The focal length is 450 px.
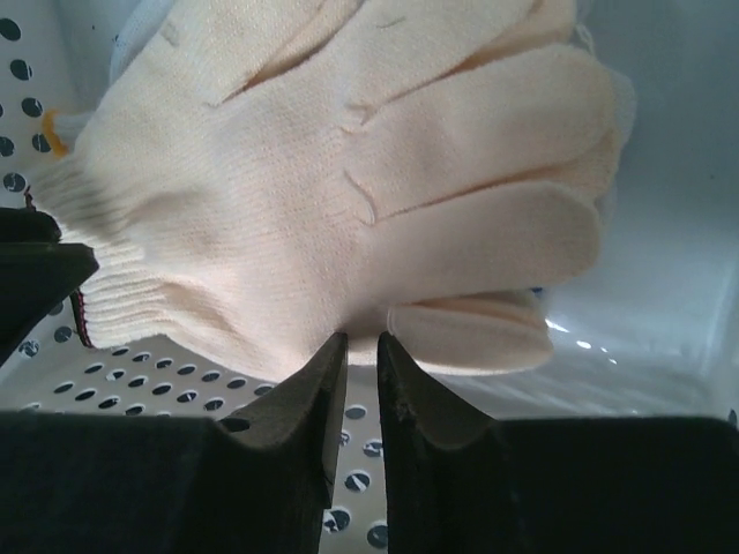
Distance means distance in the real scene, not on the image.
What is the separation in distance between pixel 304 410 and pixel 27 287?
0.394ft

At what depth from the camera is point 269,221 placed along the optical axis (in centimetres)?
14.2

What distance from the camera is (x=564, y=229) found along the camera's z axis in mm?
116

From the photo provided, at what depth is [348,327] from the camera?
0.14 meters

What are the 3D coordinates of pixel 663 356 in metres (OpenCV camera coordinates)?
(0.100, 0.025, 0.153)

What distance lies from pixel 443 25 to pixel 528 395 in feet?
0.44

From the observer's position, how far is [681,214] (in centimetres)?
13.6

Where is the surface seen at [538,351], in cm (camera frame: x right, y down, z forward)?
(5.0, 2.1, 13.5)

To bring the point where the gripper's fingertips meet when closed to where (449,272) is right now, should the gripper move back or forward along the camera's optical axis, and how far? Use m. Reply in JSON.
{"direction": "back", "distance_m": 0.020}

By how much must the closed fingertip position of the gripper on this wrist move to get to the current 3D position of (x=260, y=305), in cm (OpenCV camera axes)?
(-3.5, -1.2, 0.4)

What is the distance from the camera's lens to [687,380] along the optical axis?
0.15m

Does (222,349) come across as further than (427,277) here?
Yes

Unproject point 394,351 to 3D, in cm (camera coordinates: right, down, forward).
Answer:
(0.6, 1.8, 12.1)

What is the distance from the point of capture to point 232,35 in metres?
0.14

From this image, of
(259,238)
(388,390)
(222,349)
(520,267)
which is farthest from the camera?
(222,349)

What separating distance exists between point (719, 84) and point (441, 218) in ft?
0.27

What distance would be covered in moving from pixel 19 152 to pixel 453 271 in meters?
0.19

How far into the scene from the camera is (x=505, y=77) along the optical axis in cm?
11.2

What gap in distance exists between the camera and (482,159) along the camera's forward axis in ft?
0.39

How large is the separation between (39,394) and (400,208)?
0.19 metres

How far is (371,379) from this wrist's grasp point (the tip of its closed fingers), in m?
0.05

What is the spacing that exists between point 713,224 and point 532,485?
142 millimetres

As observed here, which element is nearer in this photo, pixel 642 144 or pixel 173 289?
pixel 642 144

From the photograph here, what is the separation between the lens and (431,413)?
80mm

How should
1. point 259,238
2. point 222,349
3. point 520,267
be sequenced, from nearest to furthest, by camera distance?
point 520,267 < point 259,238 < point 222,349

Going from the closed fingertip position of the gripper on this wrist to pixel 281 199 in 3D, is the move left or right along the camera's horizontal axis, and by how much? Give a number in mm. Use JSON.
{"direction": "left", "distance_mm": 25}

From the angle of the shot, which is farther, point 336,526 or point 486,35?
point 336,526
